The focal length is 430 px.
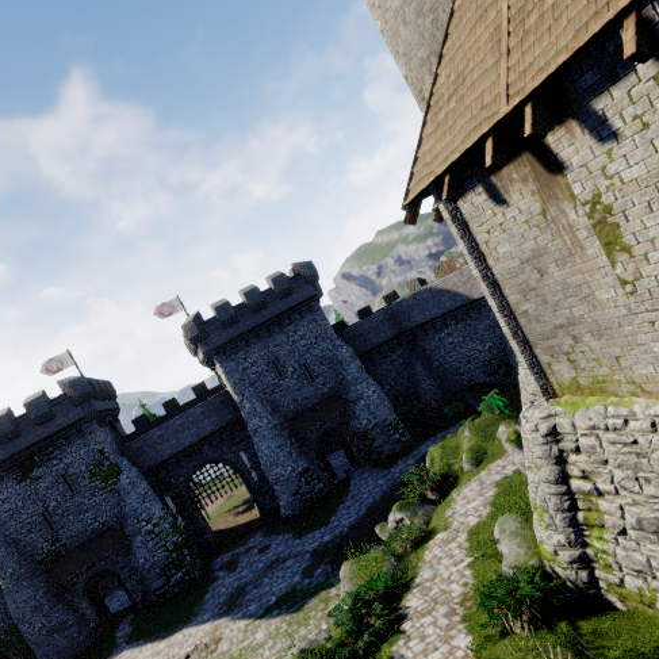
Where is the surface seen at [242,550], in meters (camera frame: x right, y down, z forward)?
(-6.54, 16.58, 30.58)

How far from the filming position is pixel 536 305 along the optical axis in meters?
9.65

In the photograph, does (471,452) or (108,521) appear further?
(108,521)

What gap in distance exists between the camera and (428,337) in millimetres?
38507

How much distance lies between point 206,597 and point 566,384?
2613cm

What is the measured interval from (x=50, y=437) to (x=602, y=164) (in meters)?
33.7

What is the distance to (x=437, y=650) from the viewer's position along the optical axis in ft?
34.5

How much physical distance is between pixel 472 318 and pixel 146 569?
31130 mm

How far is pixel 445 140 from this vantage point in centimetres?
943

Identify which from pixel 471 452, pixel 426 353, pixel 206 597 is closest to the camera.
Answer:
pixel 471 452

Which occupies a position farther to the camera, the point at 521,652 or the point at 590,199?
the point at 521,652

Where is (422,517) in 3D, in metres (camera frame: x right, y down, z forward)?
(4.03, 8.36, 18.83)

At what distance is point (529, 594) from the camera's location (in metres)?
9.99

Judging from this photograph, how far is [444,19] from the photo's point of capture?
39.9ft

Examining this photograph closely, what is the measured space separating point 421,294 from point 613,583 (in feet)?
94.3

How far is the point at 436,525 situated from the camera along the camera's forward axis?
17674 millimetres

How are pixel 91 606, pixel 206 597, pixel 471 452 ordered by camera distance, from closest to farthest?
pixel 471 452 < pixel 206 597 < pixel 91 606

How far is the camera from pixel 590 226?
7.91 metres

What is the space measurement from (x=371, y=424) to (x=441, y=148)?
28251 mm

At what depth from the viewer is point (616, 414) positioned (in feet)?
28.7

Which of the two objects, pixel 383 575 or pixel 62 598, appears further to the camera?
pixel 62 598

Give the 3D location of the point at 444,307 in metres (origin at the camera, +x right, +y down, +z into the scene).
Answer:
(9.10, -1.52, 36.30)

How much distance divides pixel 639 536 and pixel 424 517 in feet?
36.3
